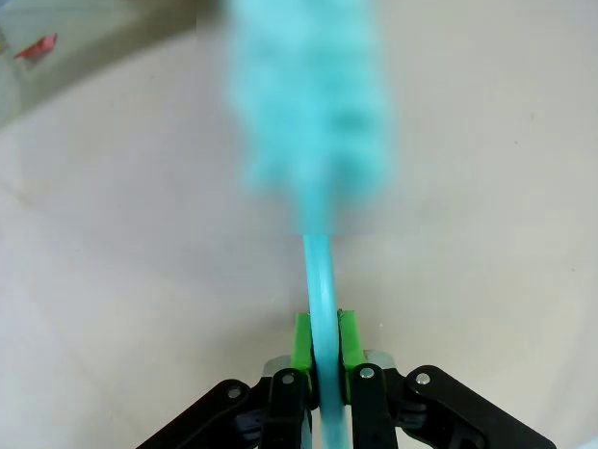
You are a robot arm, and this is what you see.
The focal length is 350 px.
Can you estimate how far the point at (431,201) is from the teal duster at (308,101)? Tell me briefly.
About 13.4 centimetres.
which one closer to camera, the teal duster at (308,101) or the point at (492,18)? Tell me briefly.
The teal duster at (308,101) is the nearer one.
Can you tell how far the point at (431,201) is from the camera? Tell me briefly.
It's roughly 21.1 centimetres from the lens.
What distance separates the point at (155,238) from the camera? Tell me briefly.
It's about 22.5 centimetres away.
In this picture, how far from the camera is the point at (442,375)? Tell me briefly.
Close to 9.4 centimetres.
